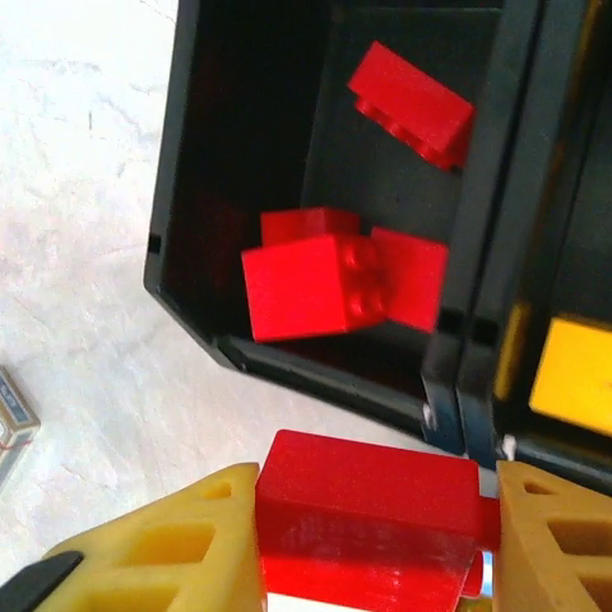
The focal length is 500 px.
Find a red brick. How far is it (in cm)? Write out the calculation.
Pixel: (371, 499)
Edge pixels: (256, 509), (492, 546)
Apparent span = sqrt((492 - 256)^2 + (546 - 509)^2) = 239 px
Actual span ≈ 3.8 cm
Distance = focal length * actual span / apparent span = 500 * 3.8 / 239 = 7.9 cm
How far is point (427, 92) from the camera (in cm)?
17.8
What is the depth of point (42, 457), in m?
0.353
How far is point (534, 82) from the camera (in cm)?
12.0
